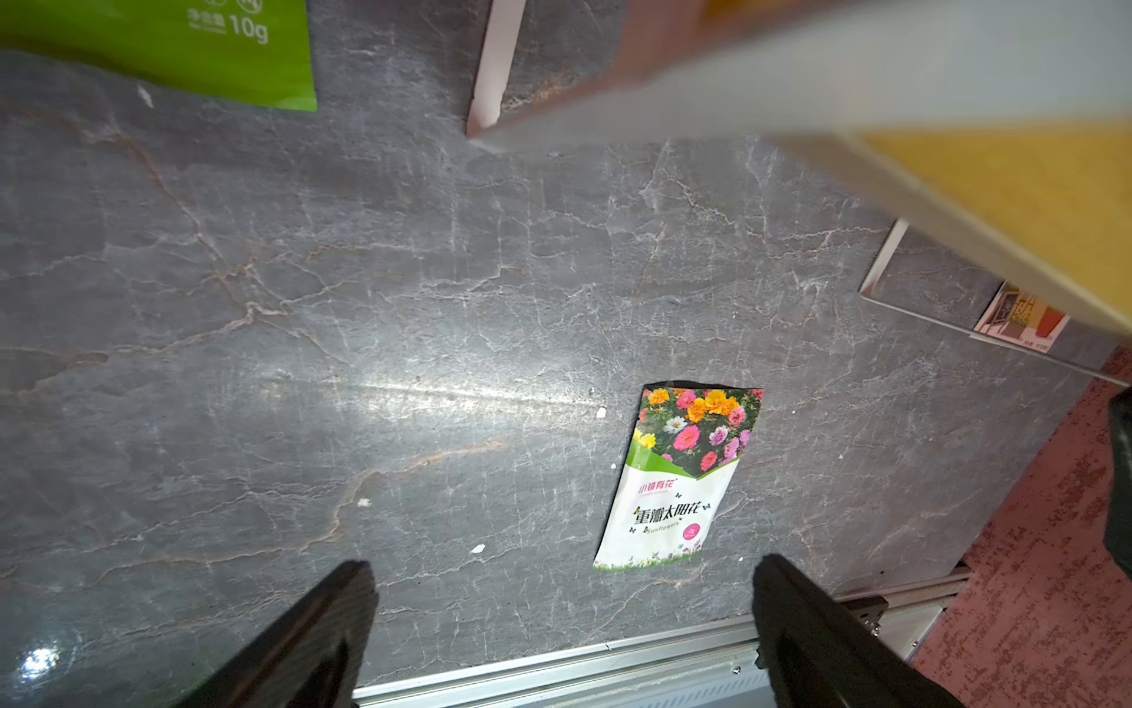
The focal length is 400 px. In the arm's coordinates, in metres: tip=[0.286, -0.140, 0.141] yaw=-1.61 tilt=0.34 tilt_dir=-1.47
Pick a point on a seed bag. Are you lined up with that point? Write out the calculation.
Seed bag: at (690, 441)
Going straight down, the gripper lands at: (478, 352)
Gap right in the picture ≈ 0.137 m
Gap up in the picture ≈ -0.082 m
Picture right, in the arm's axes = (cos(yaw), sin(yaw)) = (cos(-1.61), sin(-1.61)) = (-0.039, -0.999)
Picture up, in the arm's axes = (-sin(yaw), cos(yaw)) = (0.999, -0.039)
Move = gap right × picture right + gap up × picture up = 0.137 × (-0.039, -0.999) + (-0.082) × (0.999, -0.039) = (-0.087, -0.134) m
Target = tip + move = (0.286, -0.140) + (-0.087, -0.134) = (0.199, -0.274) m
Length of the move = √((-0.087)² + (-0.134)²) = 0.160 m
Lined up (within 0.02 m)? 0.160 ≥ 0.02, so no
